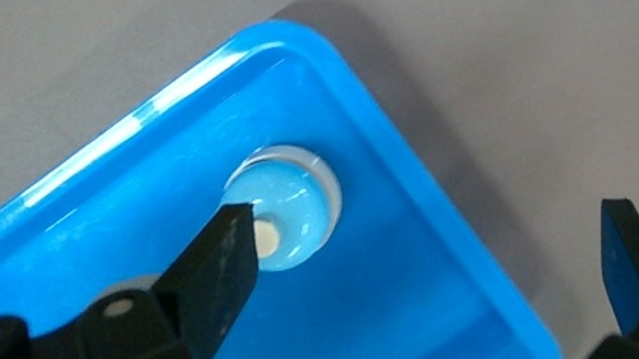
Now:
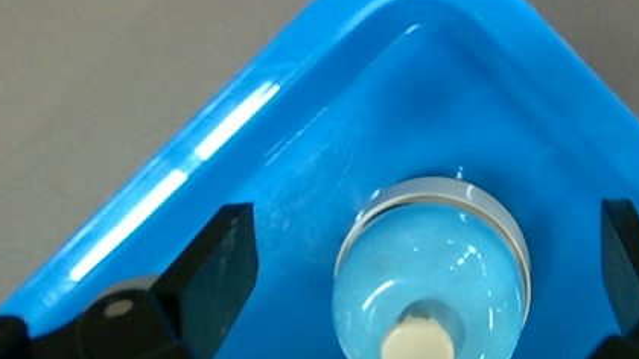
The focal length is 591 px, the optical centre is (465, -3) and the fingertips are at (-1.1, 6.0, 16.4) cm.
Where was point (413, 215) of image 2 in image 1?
[273, 167]
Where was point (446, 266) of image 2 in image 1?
[285, 198]
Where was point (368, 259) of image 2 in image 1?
[243, 187]
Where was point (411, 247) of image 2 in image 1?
[268, 183]
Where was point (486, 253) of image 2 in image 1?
[309, 193]
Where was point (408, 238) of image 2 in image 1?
[267, 178]
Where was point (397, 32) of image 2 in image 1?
[275, 61]
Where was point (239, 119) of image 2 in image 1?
[178, 99]
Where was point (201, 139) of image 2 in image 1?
[155, 108]
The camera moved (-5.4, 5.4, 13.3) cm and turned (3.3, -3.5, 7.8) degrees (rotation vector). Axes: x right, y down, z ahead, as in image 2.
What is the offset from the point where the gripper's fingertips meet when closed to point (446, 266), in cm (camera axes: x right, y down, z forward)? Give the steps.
Match in image 1: (285, 198)
Lens distortion: small
Without the rotation = (285, 198) rotated by (-3.3, 3.5, -7.8) degrees = (351, 254)
Parallax in x = 351 - 446 = -95 px
Pixels from centre = 351 - 465 = -114 px
Depth = (focal length * move right - pixels from centre * move ahead) / parallax = (591 * (-5.4) - (-114) * 13.3) / (-95) = (-3191.4 - (-1516.2)) / (-95) = -1675.2 / (-95) = 17.6 cm
Right of the camera = (x - centre x) * depth / focal length = (446 - 465) * 17.6 / 591 = -0.6 cm
Down from the camera = (y - centre y) * depth / focal length = (266 - (-3)) * 17.6 / 591 = 8.0 cm
Offset = (right, down, depth) - fingertips = (-0.6, 8.0, 17.6) - (-1.1, 6.0, 16.4) = (0.5, 2.0, 1.2) cm
Would closing now pinch that exact spot? no
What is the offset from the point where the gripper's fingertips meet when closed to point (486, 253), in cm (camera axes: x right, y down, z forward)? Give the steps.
Match in image 1: (309, 193)
Lens distortion: small
Without the rotation = (309, 193) rotated by (-3.3, 3.5, -7.8) degrees = (374, 246)
Parallax in x = 374 - 486 = -112 px
Pixels from centre = 374 - 465 = -91 px
Depth = (focal length * move right - pixels from centre * move ahead) / parallax = (591 * (-5.4) - (-91) * 13.3) / (-112) = (-3191.4 - (-1210.3)) / (-112) = -1981.1 / (-112) = 17.7 cm
Right of the camera = (x - centre x) * depth / focal length = (486 - 465) * 17.7 / 591 = 0.6 cm
Down from the camera = (y - centre y) * depth / focal length = (253 - (-3)) * 17.7 / 591 = 7.7 cm
Offset = (right, down, depth) - fingertips = (0.6, 7.7, 17.7) - (-1.1, 6.0, 16.4) = (1.7, 1.7, 1.3) cm
Would closing now pinch that exact spot? no
